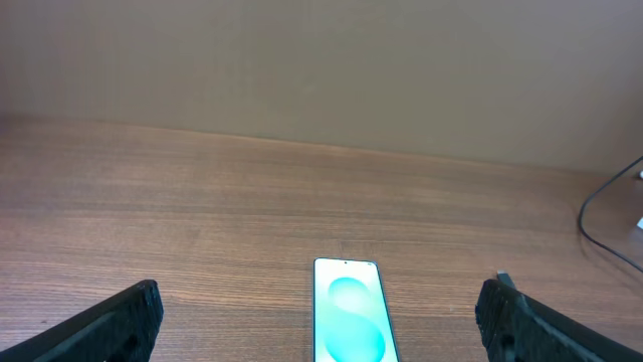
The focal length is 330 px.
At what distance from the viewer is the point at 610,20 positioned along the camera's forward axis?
55.0cm

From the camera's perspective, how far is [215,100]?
57.2 cm

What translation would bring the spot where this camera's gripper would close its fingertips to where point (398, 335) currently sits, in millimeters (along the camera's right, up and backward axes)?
(69, -103, -194)

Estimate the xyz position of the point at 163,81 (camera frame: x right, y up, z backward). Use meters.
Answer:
(-0.270, 0.170, -0.549)

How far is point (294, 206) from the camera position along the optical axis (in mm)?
439

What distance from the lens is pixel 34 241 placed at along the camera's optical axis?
31.9 cm

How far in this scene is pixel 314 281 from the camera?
0.322 meters

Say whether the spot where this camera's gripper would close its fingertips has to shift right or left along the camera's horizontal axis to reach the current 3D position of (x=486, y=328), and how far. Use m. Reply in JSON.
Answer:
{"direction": "right", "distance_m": 0.047}

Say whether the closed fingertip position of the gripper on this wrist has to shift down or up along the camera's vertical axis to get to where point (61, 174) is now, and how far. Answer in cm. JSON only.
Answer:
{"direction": "up", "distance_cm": 4.3}

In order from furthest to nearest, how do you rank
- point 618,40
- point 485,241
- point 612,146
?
point 612,146
point 618,40
point 485,241

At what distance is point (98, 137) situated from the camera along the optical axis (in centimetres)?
52.8

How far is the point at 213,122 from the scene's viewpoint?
0.592 m

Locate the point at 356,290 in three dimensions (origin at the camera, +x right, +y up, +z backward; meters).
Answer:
(0.033, -0.106, -0.318)

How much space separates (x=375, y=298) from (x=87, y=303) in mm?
252

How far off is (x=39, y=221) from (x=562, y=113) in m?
0.845

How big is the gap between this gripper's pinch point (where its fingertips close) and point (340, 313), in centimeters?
21.5

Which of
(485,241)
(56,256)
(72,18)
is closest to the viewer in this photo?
(56,256)

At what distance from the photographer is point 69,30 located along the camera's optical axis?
1.640ft

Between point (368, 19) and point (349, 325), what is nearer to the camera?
point (349, 325)

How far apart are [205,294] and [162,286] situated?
4.0 centimetres

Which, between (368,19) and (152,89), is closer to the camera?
(368,19)

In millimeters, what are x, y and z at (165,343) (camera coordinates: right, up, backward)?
(-122, -126, -251)

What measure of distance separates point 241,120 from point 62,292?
38.6 centimetres

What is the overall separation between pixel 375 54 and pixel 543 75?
0.318 m

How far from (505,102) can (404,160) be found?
0.720 feet

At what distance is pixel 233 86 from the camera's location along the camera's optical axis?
0.563 m

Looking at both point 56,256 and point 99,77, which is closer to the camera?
point 56,256
